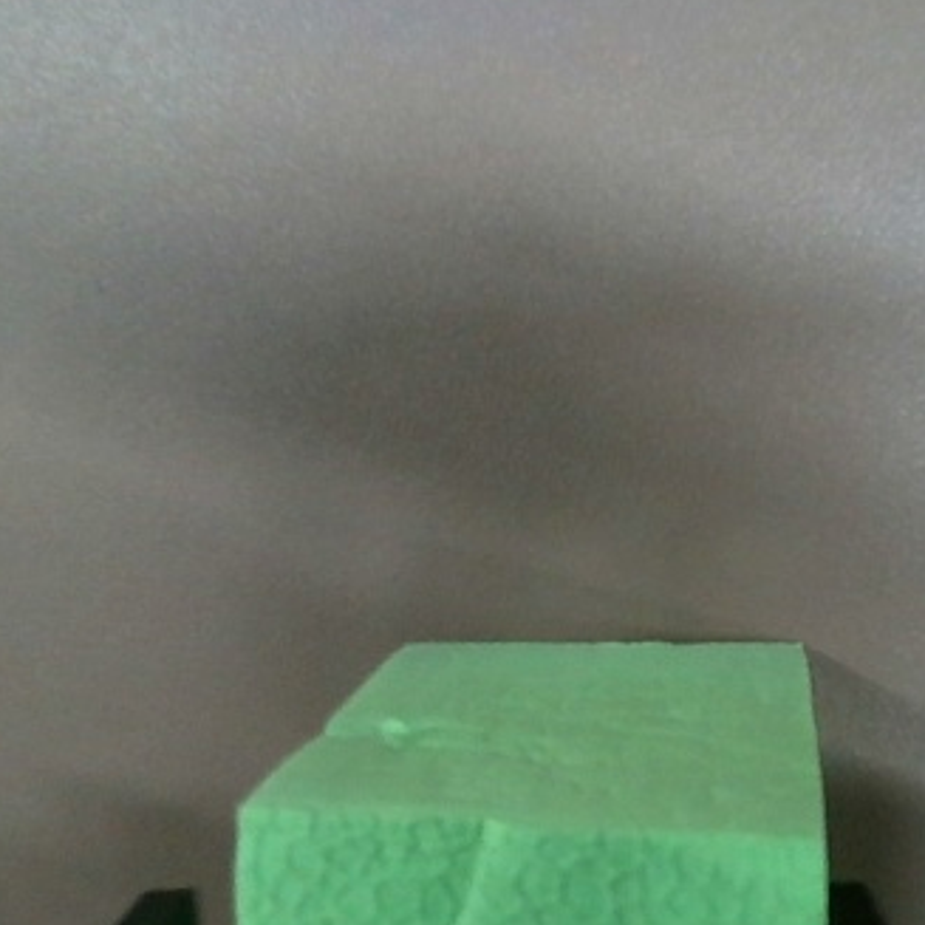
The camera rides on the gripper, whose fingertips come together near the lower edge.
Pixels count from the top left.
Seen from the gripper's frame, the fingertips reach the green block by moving 0.6 centimetres right, 3.2 centimetres up and 5.9 centimetres back.
